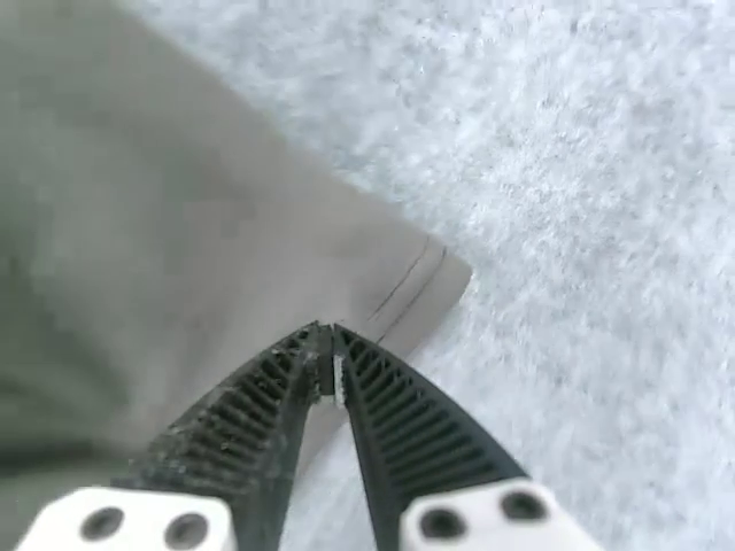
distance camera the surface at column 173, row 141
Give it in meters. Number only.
0.165

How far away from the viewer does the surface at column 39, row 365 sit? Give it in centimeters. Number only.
16.3

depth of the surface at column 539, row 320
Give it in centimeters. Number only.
20.8

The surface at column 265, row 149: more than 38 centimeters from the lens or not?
Nope

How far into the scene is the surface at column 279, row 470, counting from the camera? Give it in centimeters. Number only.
9.5

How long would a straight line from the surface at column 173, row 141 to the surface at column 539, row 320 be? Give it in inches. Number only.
5.9

